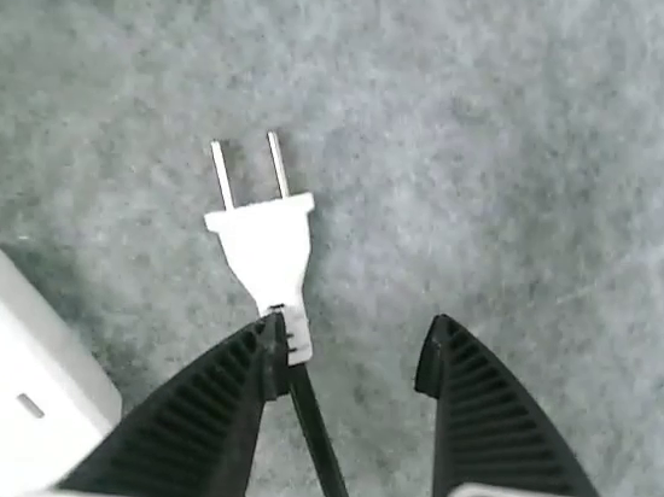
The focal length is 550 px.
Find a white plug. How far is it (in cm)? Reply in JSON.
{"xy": [266, 235], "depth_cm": 13.5}
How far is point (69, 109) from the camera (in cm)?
12.7
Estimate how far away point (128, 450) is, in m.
0.086
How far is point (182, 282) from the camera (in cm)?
13.9
